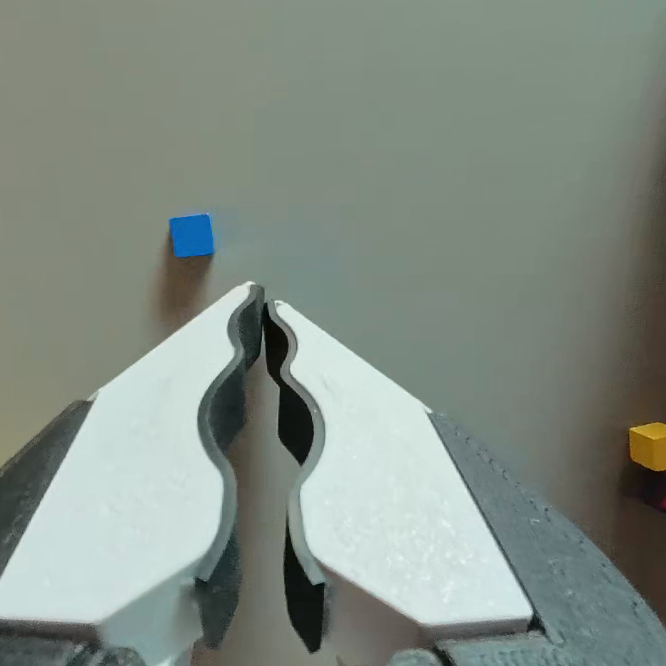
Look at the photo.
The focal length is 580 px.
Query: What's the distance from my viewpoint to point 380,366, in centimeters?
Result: The camera is 16.7cm from point 380,366.
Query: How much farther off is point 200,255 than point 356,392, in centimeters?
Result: Depth difference is 5.1cm.
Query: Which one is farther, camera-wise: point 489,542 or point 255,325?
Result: Point 255,325 is the more distant one.
